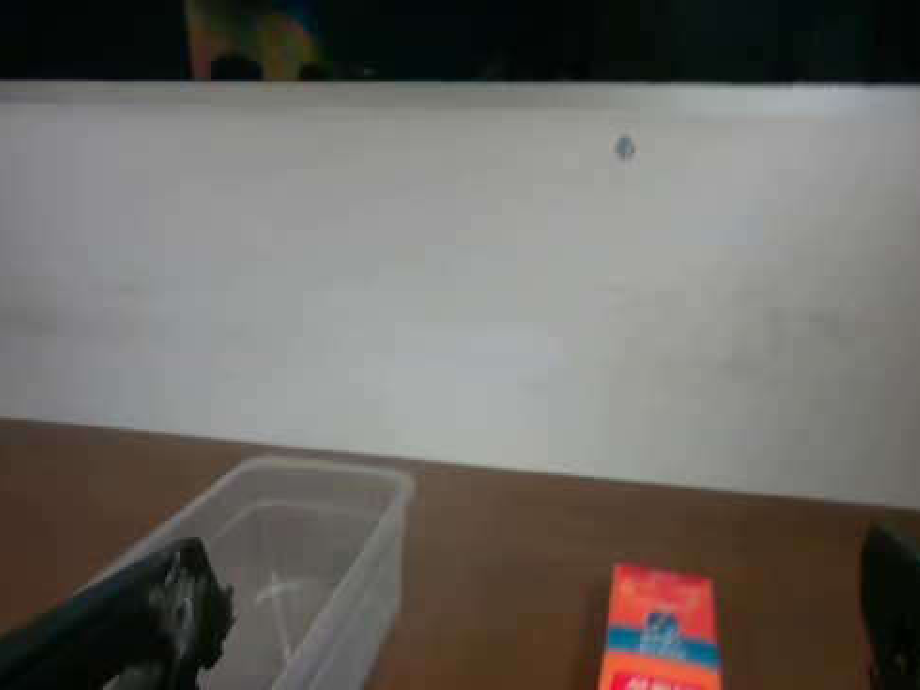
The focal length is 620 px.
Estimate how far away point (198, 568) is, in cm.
8.7
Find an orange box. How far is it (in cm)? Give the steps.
Location: (660, 654)
Endpoints: (608, 626), (713, 626)
Size in the image = 713 - 608 = 105 px
Actual size ~ 6.7 cm
Distance from the camera = focal length * actual size / size in the image = 620 * 6.7 / 105 = 39.6 cm
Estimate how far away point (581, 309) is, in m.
0.609
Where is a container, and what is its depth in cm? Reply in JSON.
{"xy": [298, 520], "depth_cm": 46.1}
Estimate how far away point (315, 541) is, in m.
0.463
